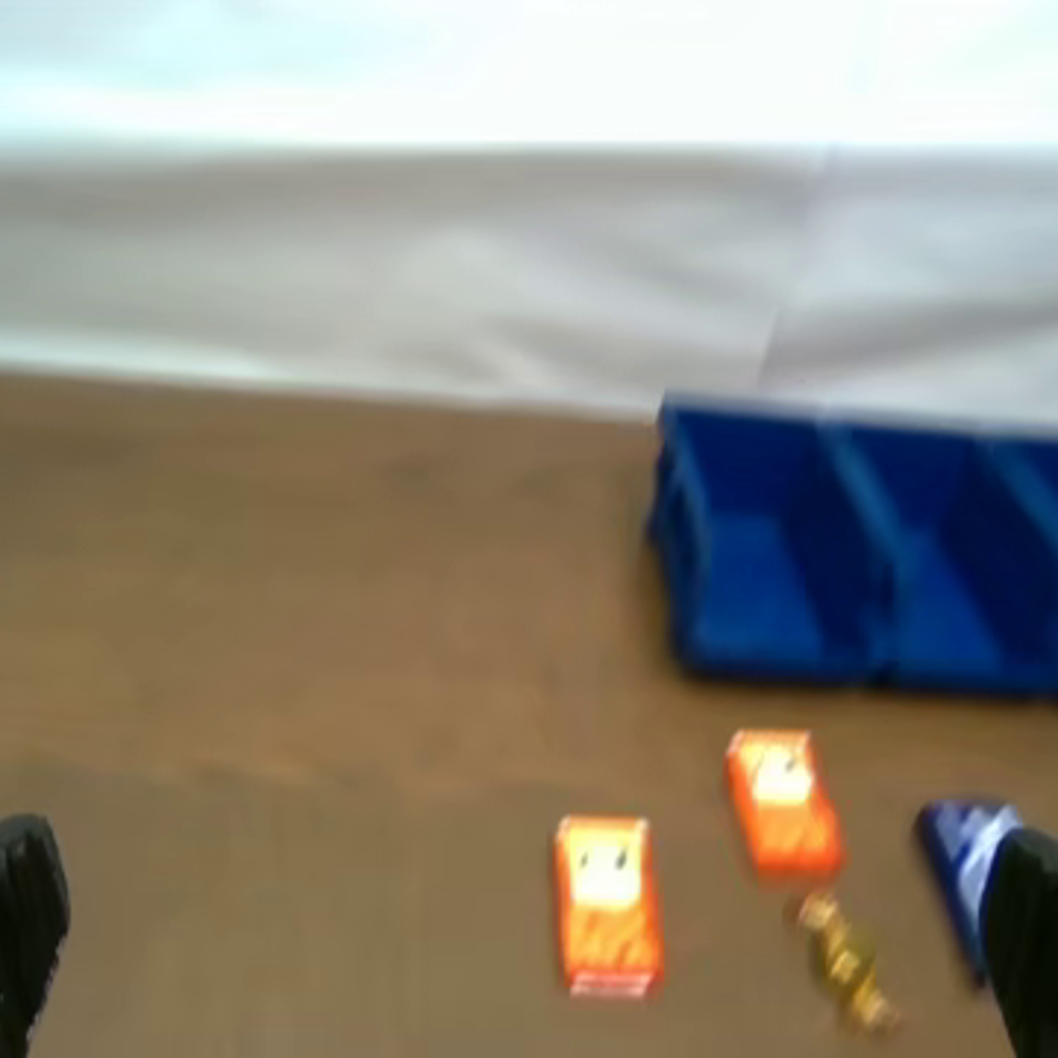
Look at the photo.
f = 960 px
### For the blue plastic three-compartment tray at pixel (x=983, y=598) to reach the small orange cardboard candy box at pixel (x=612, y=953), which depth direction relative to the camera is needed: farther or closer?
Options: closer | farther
closer

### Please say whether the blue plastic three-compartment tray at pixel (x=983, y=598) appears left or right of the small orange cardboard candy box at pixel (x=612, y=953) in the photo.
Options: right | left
right

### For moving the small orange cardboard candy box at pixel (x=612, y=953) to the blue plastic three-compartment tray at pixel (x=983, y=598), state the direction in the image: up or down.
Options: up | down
up

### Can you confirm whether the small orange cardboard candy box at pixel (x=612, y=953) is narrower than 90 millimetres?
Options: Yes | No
Yes

